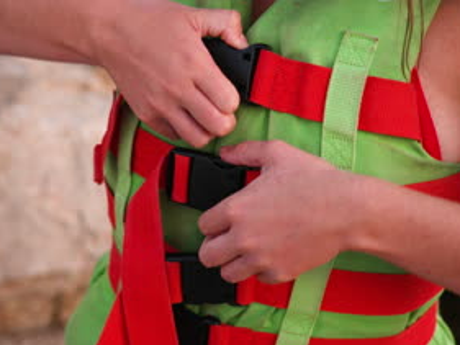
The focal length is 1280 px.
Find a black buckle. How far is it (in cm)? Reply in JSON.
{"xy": [208, 179], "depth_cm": 100.6}
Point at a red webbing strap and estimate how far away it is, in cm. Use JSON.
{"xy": [436, 188], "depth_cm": 97.7}
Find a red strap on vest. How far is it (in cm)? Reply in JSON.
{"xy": [151, 298], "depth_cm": 103.5}
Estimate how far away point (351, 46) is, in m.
0.961
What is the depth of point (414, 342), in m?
1.079
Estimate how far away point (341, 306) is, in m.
1.013
